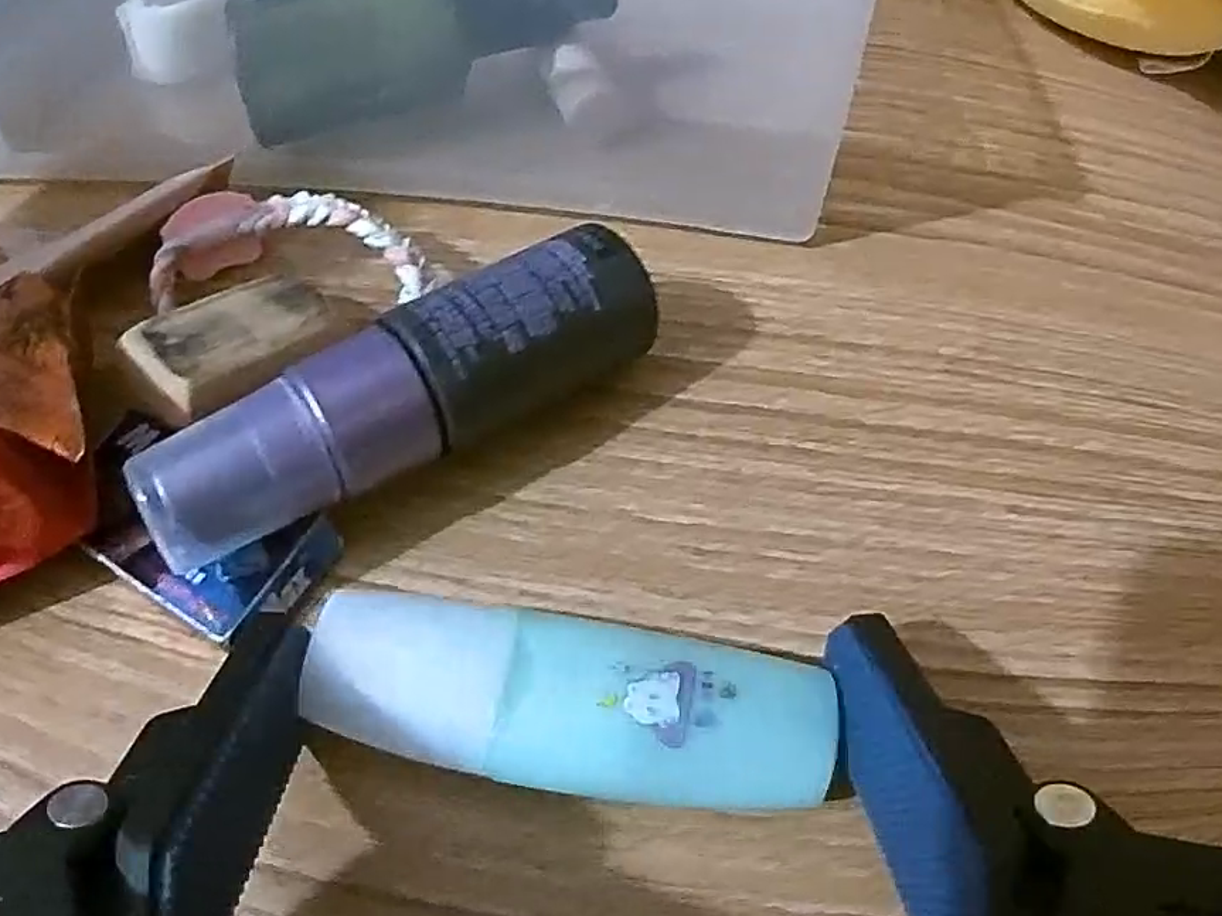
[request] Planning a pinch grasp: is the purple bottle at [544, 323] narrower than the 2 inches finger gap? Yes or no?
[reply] yes
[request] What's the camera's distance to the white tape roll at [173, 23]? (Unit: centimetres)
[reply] Approximately 16.4 centimetres.
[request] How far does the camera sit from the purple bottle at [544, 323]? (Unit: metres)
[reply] I'd say 0.138 metres.
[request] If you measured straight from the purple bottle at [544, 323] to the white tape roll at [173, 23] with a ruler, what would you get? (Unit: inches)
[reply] About 4.4 inches, straight-line.
